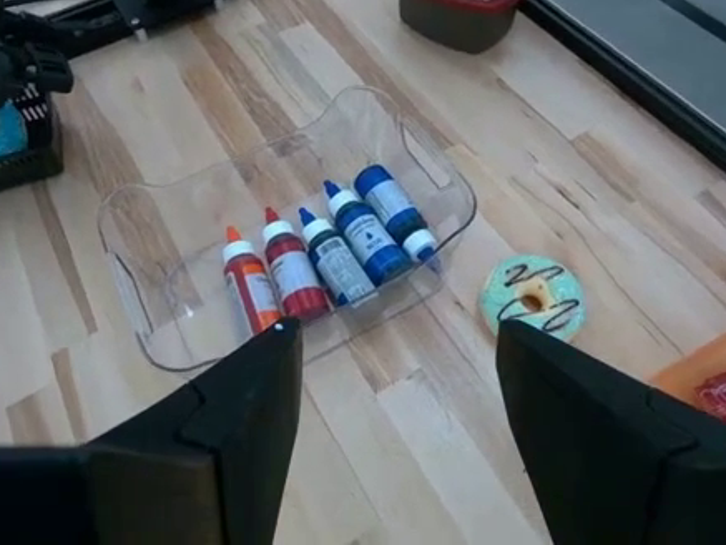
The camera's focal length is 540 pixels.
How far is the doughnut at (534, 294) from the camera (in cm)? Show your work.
Actual span ~ 7.9 cm
Edges: (483, 292), (582, 301)
Span in the image = sqrt((582 - 483)**2 + (301 - 292)**2) = 99 px
Distance = focal length * actual span / span in the image = 540 * 7.9 / 99 = 43.1 cm
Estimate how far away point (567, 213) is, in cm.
51.2
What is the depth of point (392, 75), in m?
0.622
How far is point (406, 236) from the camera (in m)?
0.471
